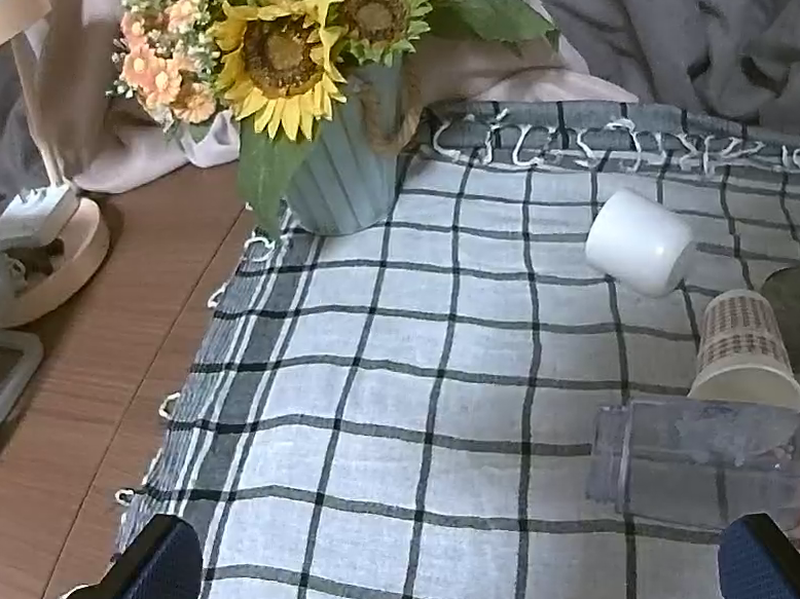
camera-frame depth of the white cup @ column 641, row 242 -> Approx. 16.9 inches
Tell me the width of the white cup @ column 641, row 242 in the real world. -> Approx. 2.9 inches
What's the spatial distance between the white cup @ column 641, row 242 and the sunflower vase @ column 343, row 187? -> Approx. 9.4 inches
